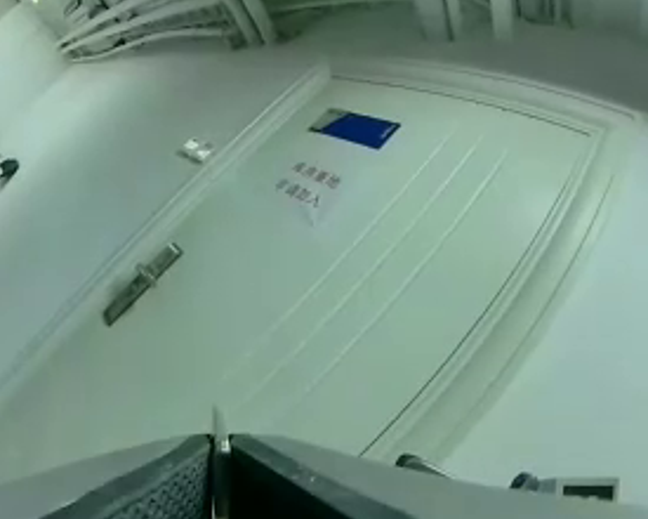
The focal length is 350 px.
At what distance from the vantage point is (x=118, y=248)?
111.8cm

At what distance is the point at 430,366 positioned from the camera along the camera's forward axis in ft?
2.162

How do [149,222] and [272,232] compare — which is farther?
[149,222]

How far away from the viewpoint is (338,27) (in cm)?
158.4

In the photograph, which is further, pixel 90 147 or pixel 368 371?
pixel 90 147

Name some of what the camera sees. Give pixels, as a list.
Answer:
- key (213,444)

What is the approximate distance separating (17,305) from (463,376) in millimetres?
1693

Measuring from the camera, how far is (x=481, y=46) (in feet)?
3.771

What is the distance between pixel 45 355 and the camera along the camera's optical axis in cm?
97.1

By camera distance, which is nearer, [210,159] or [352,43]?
[210,159]

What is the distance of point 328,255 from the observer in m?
0.867

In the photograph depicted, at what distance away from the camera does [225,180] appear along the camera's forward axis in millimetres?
1178

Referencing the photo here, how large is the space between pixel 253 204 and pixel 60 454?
0.945m

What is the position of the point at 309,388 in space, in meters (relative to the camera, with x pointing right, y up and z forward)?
(-0.021, -0.256, 0.696)

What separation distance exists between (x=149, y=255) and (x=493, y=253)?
39.01 inches

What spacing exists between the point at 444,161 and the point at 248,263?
1.877 ft

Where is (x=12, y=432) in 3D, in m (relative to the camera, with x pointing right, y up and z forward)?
(-0.997, -0.605, 0.813)

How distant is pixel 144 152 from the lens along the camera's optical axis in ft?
5.032
